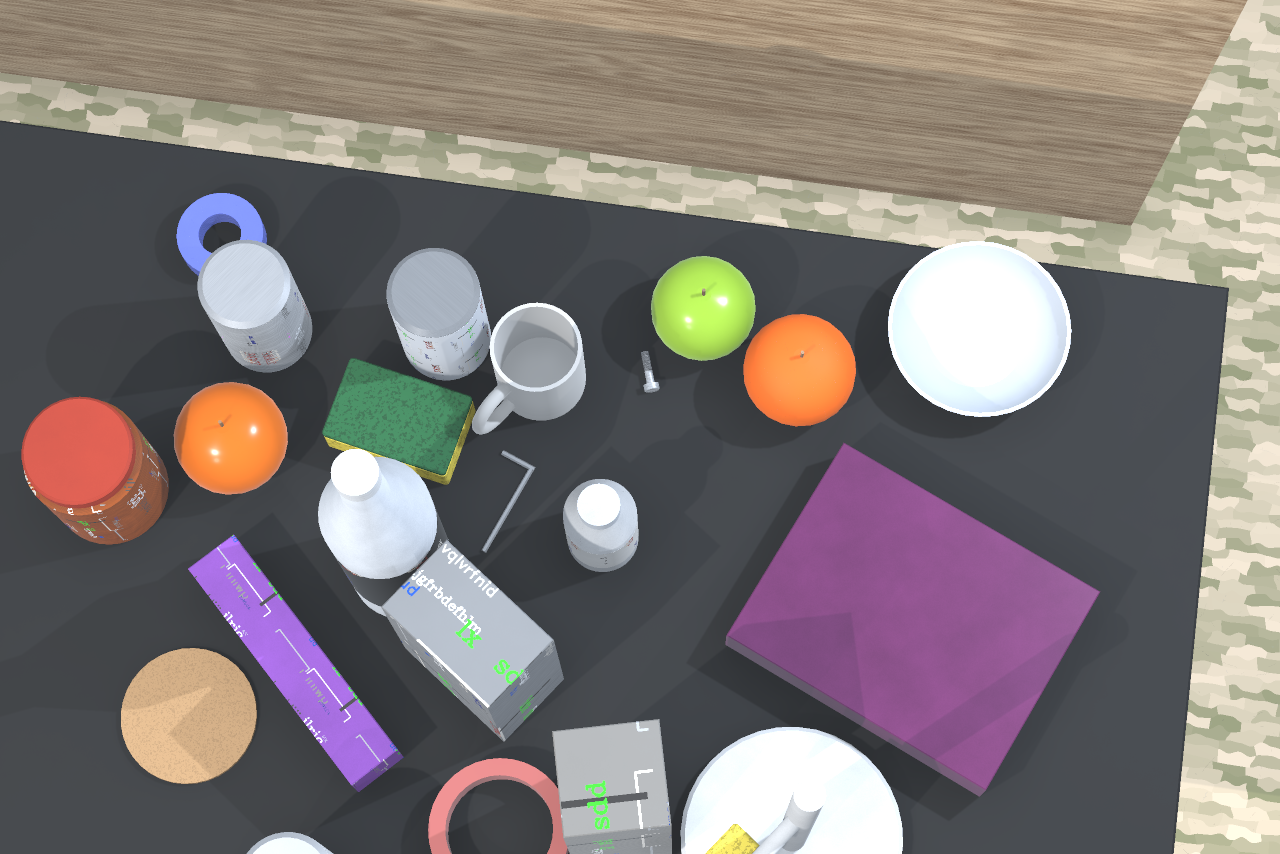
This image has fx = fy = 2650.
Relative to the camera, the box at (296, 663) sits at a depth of 1.88 metres.
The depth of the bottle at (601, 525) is 1.84 metres.
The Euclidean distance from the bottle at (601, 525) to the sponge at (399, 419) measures 0.19 metres.
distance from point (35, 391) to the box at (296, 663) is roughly 0.30 metres
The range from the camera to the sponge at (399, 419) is 1.93 metres.
